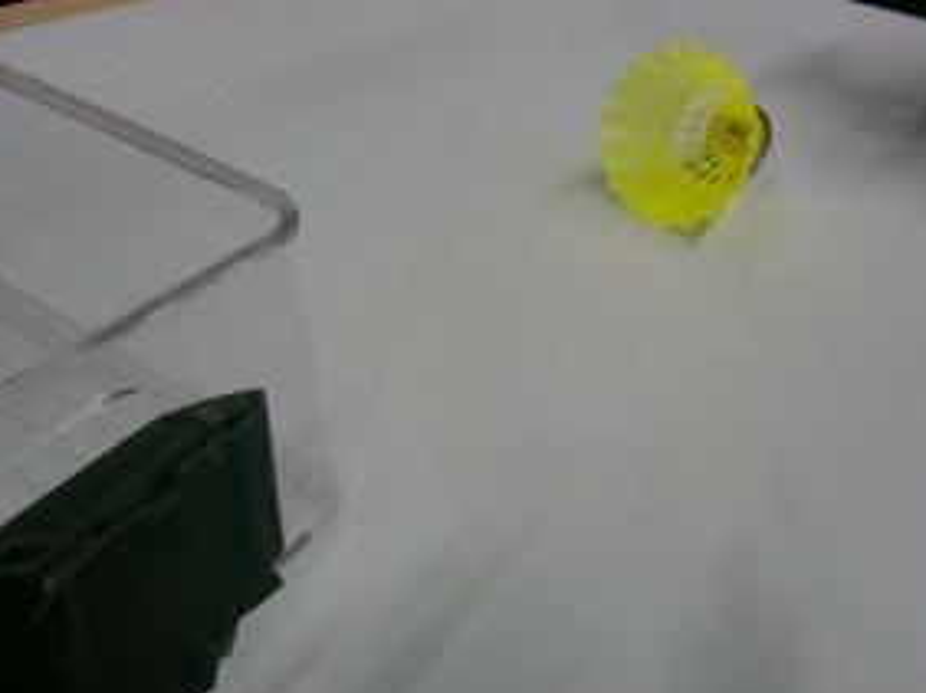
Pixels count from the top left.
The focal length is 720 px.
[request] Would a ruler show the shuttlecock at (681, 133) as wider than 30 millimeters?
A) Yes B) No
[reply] A
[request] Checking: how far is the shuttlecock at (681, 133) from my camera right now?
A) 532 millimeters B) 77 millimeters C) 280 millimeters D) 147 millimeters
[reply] C
